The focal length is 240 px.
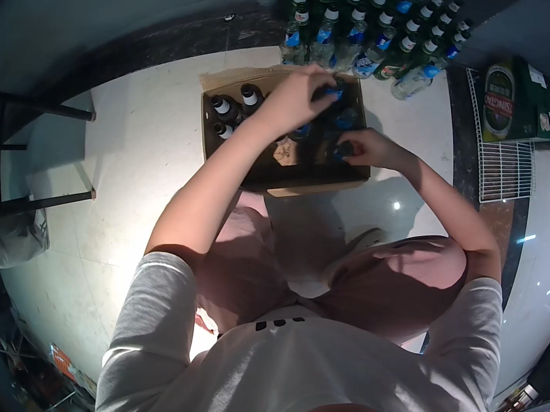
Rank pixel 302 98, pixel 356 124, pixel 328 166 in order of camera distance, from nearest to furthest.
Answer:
1. pixel 302 98
2. pixel 356 124
3. pixel 328 166

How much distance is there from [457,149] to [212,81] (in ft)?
2.719

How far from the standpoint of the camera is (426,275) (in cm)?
28.1

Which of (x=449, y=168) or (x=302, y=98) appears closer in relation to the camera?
(x=302, y=98)

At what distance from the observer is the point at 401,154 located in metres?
0.348

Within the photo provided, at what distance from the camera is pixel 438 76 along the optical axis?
2.001ft

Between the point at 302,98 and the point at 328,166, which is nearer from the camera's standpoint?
the point at 302,98

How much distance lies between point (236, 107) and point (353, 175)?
36.9 cm

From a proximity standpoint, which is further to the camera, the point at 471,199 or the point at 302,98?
the point at 471,199

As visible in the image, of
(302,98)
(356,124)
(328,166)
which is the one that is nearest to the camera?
(302,98)

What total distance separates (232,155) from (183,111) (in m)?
0.559

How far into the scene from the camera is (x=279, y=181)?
80.6cm

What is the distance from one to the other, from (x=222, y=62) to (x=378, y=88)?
0.532 m

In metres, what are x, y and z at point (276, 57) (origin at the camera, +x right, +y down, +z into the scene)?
(-0.006, -0.470, 0.642)

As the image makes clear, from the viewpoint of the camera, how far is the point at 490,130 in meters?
0.540

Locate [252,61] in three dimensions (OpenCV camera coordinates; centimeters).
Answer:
(-8.6, -46.5, 65.8)

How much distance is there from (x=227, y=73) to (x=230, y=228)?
31.6 centimetres

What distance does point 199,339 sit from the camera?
0.394m

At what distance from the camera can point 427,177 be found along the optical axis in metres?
0.325

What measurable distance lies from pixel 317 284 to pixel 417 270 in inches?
19.37

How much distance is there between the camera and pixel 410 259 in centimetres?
31.5

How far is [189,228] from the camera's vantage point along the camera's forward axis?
0.276 m

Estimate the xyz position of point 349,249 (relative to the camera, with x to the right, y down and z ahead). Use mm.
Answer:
(241, 145, 732)
